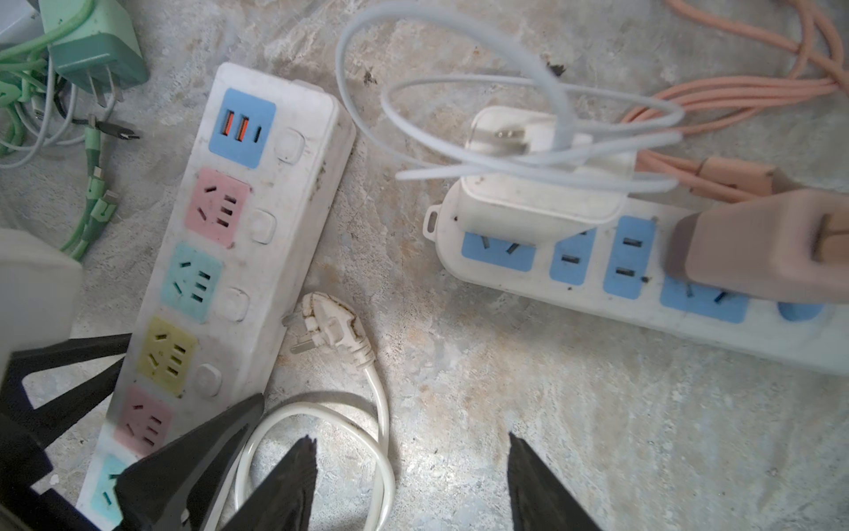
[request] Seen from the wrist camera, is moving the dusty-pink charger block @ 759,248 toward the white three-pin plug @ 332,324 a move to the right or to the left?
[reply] Left
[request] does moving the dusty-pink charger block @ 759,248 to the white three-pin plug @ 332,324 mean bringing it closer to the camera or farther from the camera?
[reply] Farther
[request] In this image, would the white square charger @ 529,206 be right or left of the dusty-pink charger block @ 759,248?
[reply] Left
